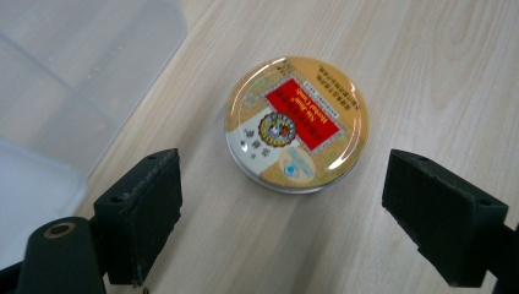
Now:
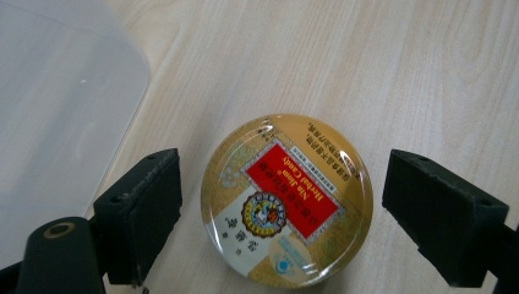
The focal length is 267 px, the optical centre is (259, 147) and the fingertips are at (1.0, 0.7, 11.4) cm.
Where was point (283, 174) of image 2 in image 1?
[296, 101]
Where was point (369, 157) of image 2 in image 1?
[369, 103]
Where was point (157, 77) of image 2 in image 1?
[192, 33]
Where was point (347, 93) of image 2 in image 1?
[351, 59]
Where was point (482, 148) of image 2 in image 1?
[464, 110]
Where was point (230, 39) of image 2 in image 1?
[257, 10]
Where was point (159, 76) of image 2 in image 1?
[194, 32]
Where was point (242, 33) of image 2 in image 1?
[268, 6]
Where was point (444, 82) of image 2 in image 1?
[434, 58]
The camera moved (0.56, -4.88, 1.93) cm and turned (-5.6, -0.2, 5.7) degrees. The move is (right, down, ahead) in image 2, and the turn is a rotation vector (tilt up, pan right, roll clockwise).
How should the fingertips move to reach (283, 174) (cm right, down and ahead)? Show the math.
Match in image 1: (296, 101)
Lens distortion: small
With the camera's turn undone = (296, 101) rotated by (5.6, 0.2, -5.7) degrees = (292, 70)
Parallax in y = 70 − 174 = -104 px
Pixels from centre = 70 − 147 = -77 px
Depth = (focal length × move down − pixels from centre × move ahead) ÷ parallax = (267 × (-4.88) − (-77) × 1.93) ÷ (-104) = (-1302.96 − (-148.61)) ÷ (-104) = -1154.35 ÷ (-104) = 11.1 cm
Right of the camera = (x − centre x) × depth ÷ focal length = (283 − 259) × 11.1 ÷ 267 = 1.0 cm
Down from the camera = (y − centre y) × depth ÷ focal length = (174 − 147) × 11.1 ÷ 267 = 1.1 cm
From the fingertips = (right, down, depth) − fingertips = (1.0, 1.1, 11.1) − (1.0, 0.7, 11.4) = (0.0, 0.4, -0.3) cm
Between the fingers? yes
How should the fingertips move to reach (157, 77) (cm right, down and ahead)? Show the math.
Match in image 1: (192, 33)
Lens distortion: small
With the camera's turn undone = (192, 33) rotated by (5.6, 0.2, -5.7) degrees = (177, 9)
Parallax in y = 9 − 77 = -68 px
Pixels from centre = 9 − 147 = -138 px
Depth = (focal length × move down − pixels from centre × move ahead) ÷ parallax = (267 × (-4.88) − (-138) × 1.93) ÷ (-68) = (-1302.96 − (-266.34)) ÷ (-68) = -1036.62 ÷ (-68) = 15.2 cm
Right of the camera = (x − centre x) × depth ÷ focal length = (157 − 259) × 15.2 ÷ 267 = -5.8 cm
Down from the camera = (y − centre y) × depth ÷ focal length = (77 − 147) × 15.2 ÷ 267 = -4.0 cm
From the fingertips = (right, down, depth) − fingertips = (-5.8, -4.0, 15.2) − (1.0, 0.7, 11.4) = (-6.8, -4.7, 3.8) cm
Between the fingers? no
